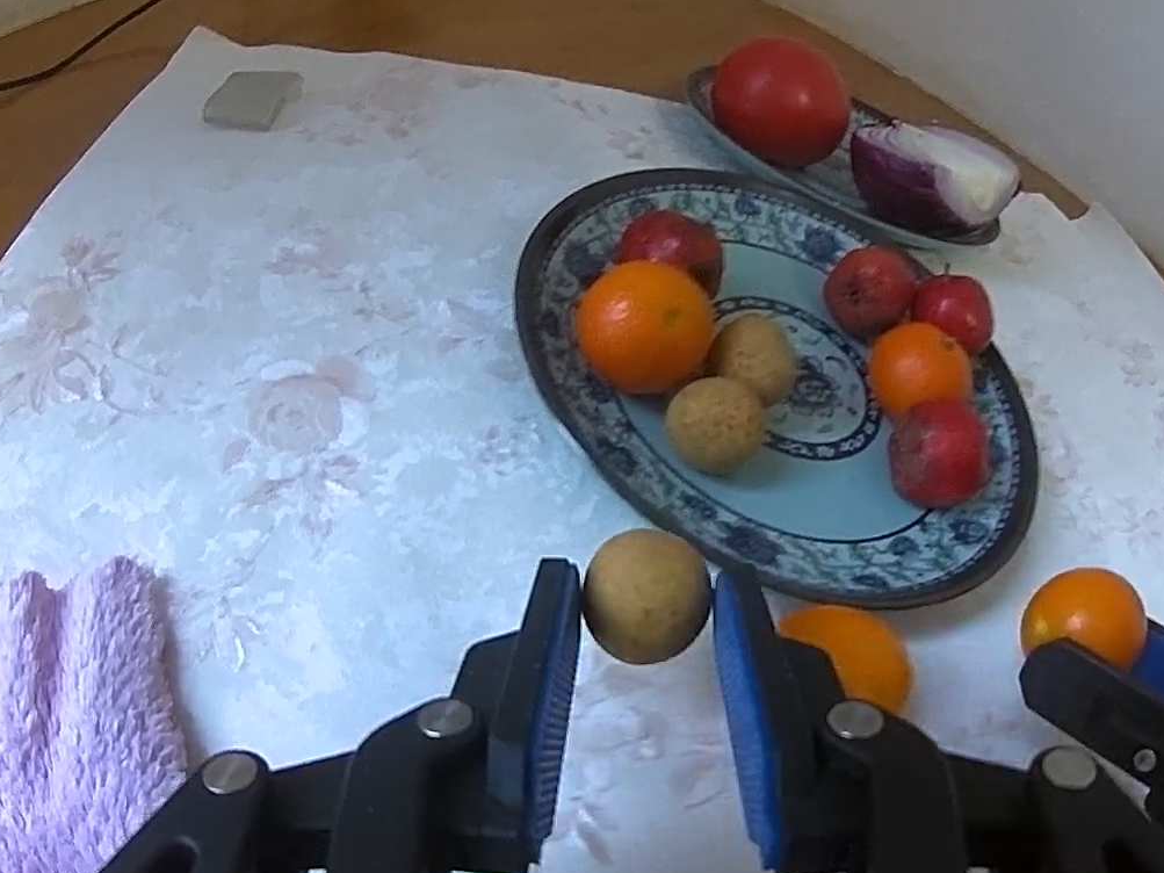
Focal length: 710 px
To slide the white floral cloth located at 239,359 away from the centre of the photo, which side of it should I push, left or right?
right

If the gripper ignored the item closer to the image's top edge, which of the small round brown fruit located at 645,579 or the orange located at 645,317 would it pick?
the small round brown fruit

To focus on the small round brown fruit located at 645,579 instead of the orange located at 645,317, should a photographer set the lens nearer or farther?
nearer

